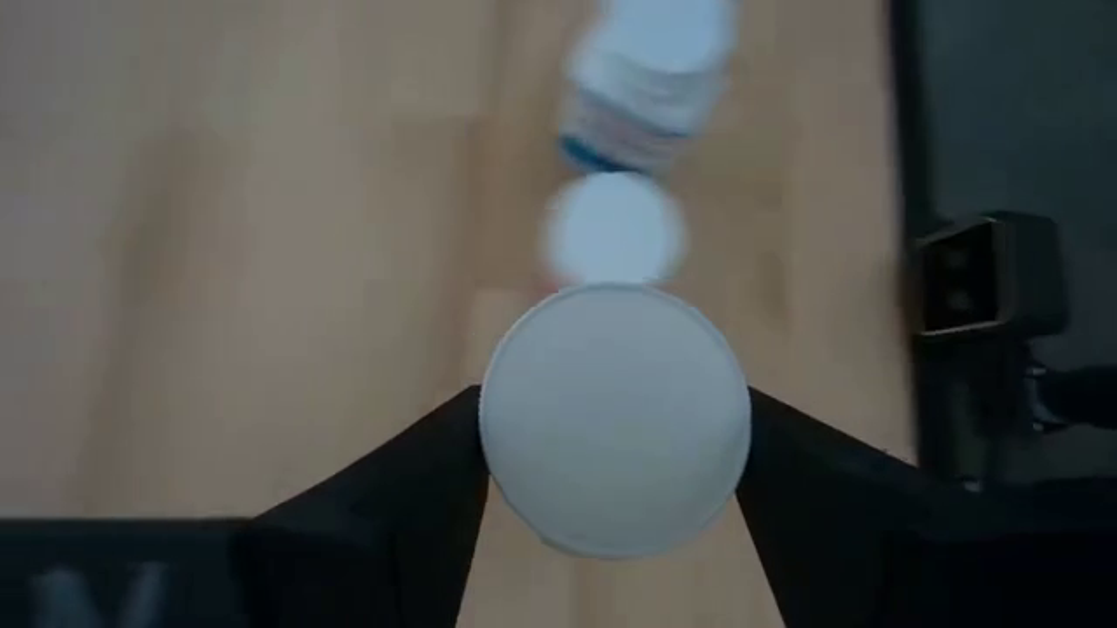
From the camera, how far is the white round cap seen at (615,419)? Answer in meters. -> ~0.090 m.
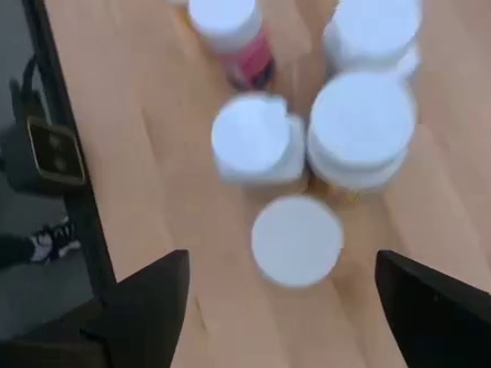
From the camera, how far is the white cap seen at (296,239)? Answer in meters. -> ~0.178 m.
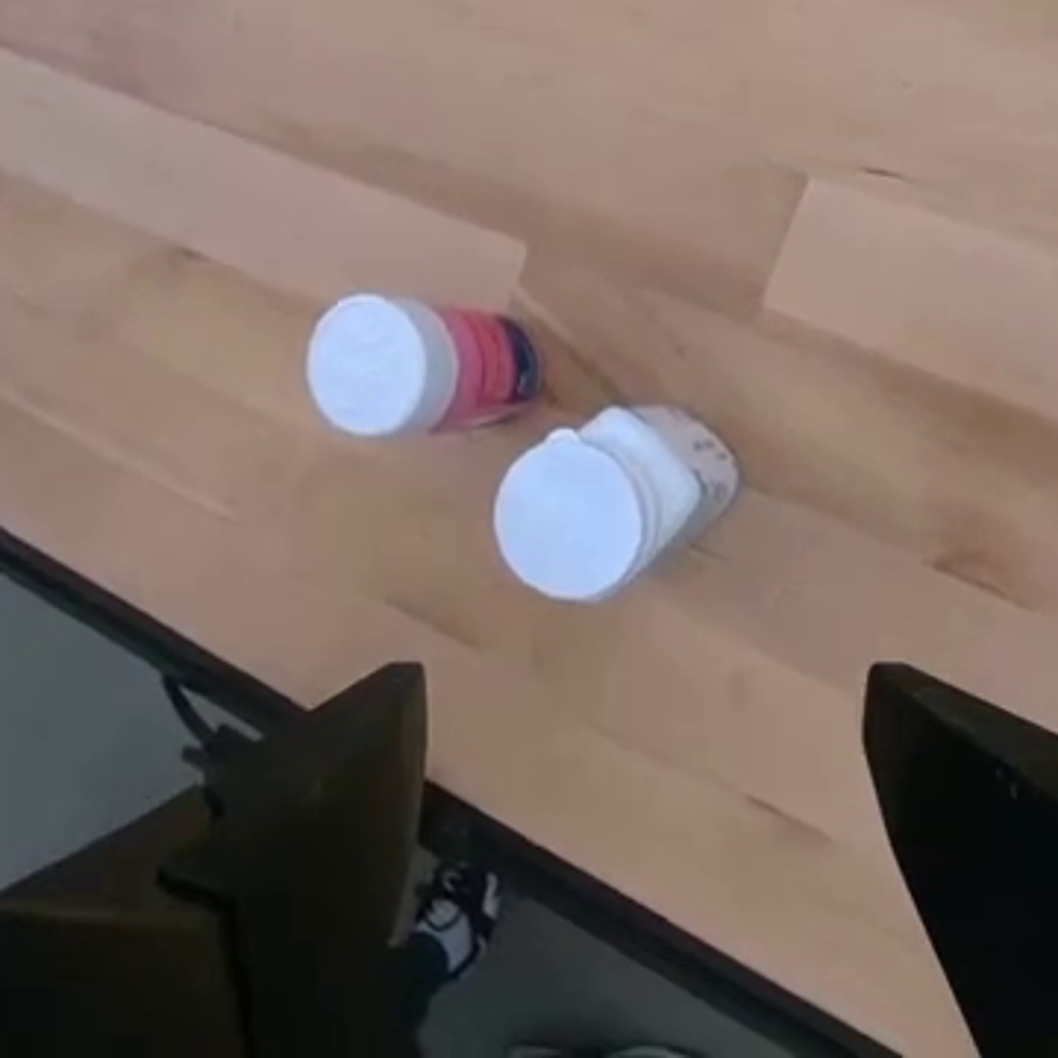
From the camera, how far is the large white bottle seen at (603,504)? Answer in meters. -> ~0.229 m.
